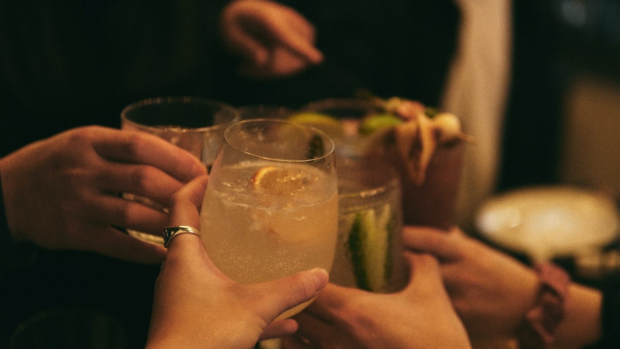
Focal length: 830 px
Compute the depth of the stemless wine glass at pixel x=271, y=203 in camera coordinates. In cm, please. 48.9 centimetres
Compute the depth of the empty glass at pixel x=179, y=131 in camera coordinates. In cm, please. 55.8 centimetres
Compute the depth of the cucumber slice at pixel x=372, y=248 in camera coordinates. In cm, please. 56.2 centimetres
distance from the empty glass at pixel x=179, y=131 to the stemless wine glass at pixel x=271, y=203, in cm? 10.5 centimetres
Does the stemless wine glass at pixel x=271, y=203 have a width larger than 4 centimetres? yes
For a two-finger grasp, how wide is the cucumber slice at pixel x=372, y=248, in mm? 28 millimetres
